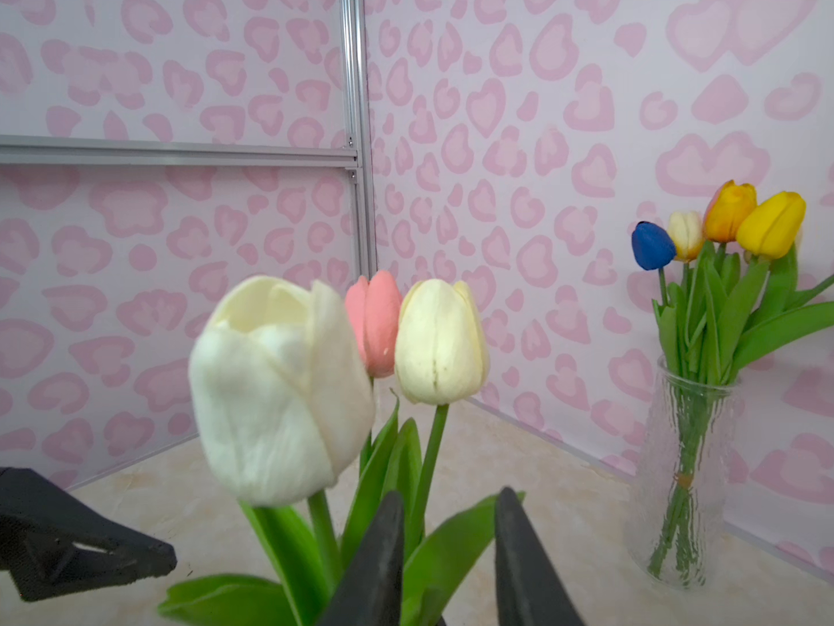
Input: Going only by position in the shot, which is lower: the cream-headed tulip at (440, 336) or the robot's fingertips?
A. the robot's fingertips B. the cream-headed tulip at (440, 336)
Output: A.
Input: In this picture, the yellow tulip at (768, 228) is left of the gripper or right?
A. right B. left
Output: A.
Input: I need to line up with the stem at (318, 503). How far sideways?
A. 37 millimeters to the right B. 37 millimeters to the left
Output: B.
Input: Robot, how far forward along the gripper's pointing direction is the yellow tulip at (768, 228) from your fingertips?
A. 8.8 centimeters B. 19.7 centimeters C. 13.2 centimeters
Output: B.
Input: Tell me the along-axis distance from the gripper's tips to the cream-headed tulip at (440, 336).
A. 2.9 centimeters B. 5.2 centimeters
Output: B.
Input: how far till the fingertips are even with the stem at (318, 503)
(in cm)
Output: 1.5 centimeters
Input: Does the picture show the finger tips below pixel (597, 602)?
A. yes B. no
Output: B.
